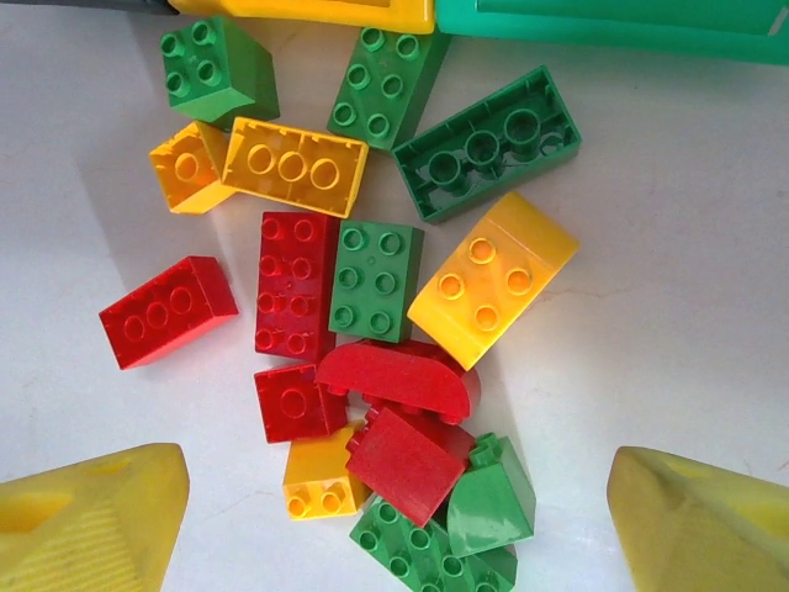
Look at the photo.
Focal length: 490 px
- Suppose a robot labels objects in order along a horizontal pass, and the red block @ <188, 301> gets an earlier label than the green brick @ <376, 274>. Did it start at the left or right?
= left
- To find the red block @ <188, 301> in the image after spotting the green brick @ <376, 274>, should I look right or left?
= left
